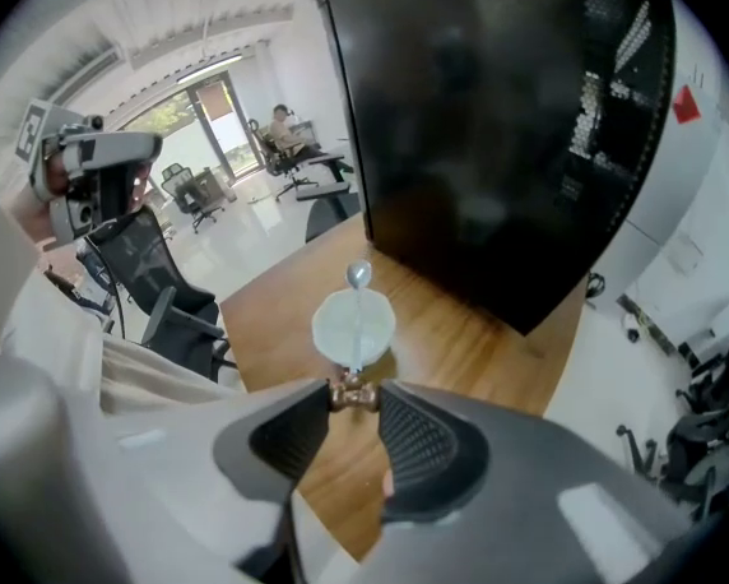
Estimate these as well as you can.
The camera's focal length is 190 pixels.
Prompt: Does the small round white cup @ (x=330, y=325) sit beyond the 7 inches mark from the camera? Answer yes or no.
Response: yes

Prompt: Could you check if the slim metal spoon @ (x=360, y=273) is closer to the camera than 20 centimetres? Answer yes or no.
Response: yes

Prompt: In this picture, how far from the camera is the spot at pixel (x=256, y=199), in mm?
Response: ~2714 millimetres

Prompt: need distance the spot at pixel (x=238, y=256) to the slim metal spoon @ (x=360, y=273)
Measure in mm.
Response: ~2252 millimetres

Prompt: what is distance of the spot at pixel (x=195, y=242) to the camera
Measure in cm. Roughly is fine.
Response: ~232 centimetres

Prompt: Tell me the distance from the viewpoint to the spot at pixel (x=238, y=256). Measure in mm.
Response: ~1881 millimetres

